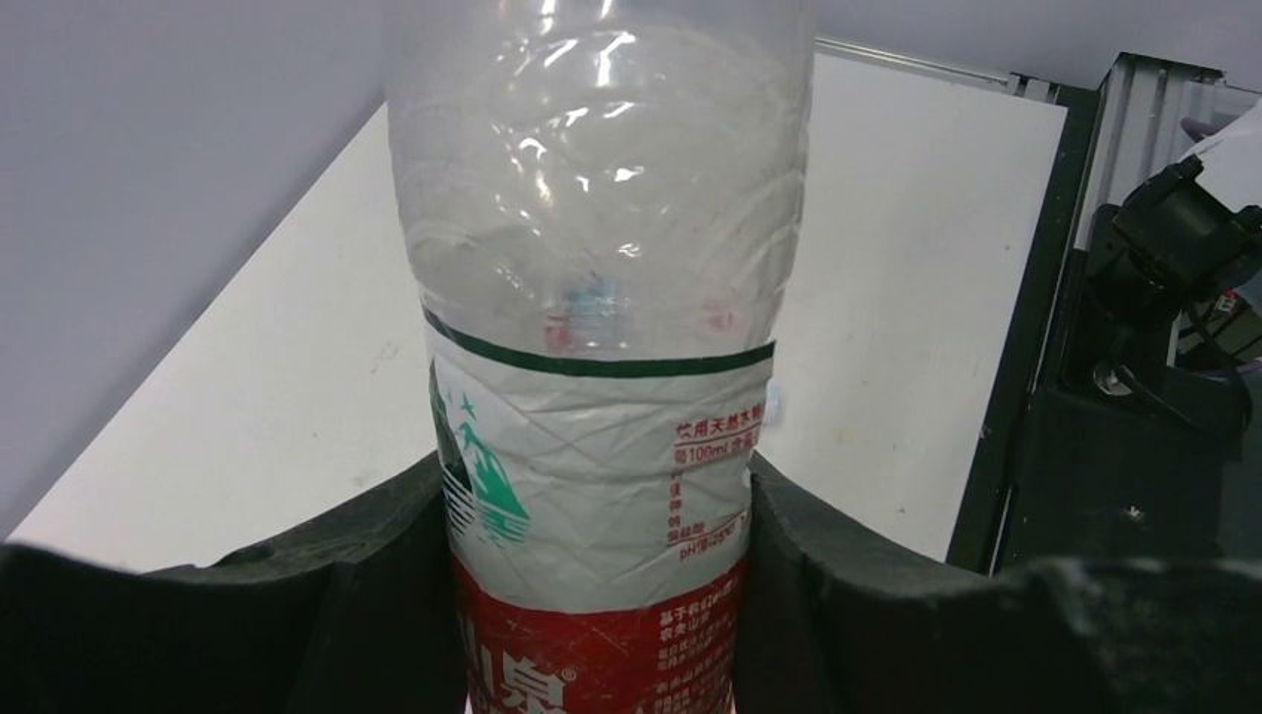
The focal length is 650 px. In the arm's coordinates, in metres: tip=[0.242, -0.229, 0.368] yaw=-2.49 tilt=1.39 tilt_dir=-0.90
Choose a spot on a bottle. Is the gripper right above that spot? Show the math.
Bottle: at (597, 118)
Going straight down, the gripper lands at: (605, 438)
Error right in the picture ≈ 0.010 m
Error up in the picture ≈ 0.006 m
Picture right, in the arm's axes = (cos(yaw), sin(yaw)) = (cos(-2.49), sin(-2.49)) = (-0.795, -0.606)
Picture up, in the arm's axes = (-sin(yaw), cos(yaw)) = (0.606, -0.795)
Move = error right × picture right + error up × picture up = 0.010 × (-0.795, -0.606) + 0.006 × (0.606, -0.795) = (-0.004, -0.011) m
Goal = tip + move = (0.242, -0.229) + (-0.004, -0.011) = (0.238, -0.240) m
Length of the move = √((-0.004)² + (-0.011)²) = 0.012 m
Lined up (within 0.02 m)? 0.012 < 0.02, so yes
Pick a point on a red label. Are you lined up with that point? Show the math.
Red label: at (637, 661)
Going straight down, the gripper lands at: (605, 438)
Error right in the picture ≈ 0.011 m
Error up in the picture ≈ -0.050 m
Picture right, in the arm's axes = (cos(yaw), sin(yaw)) = (cos(-2.49), sin(-2.49)) = (-0.795, -0.606)
Picture up, in the arm's axes = (-sin(yaw), cos(yaw)) = (0.606, -0.795)
Move = error right × picture right + error up × picture up = 0.011 × (-0.795, -0.606) + (-0.050) × (0.606, -0.795) = (-0.039, 0.033) m
Goal = tip + move = (0.242, -0.229) + (-0.039, 0.033) = (0.203, -0.196) m
Length of the move = √((-0.039)² + 0.033²) = 0.051 m
Lined up (within 0.02 m)? 0.051 ≥ 0.02, so no
